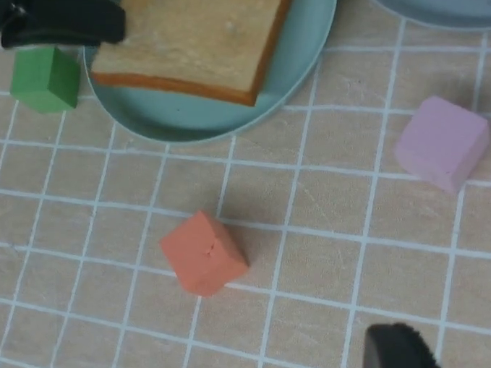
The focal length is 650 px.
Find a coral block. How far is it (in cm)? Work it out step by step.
Position in the image: (204, 253)
Edges: (181, 223), (224, 286)
Size in pixels = √((224 − 181)² + (286 − 223)²) = 76 px
Real size ≈ 4.7 cm
Distance = focal length × real size ÷ size in pixels = 650 × 4.7 ÷ 76 = 40.2 cm
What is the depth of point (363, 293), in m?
0.376
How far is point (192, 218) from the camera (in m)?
0.393
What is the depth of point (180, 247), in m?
0.392
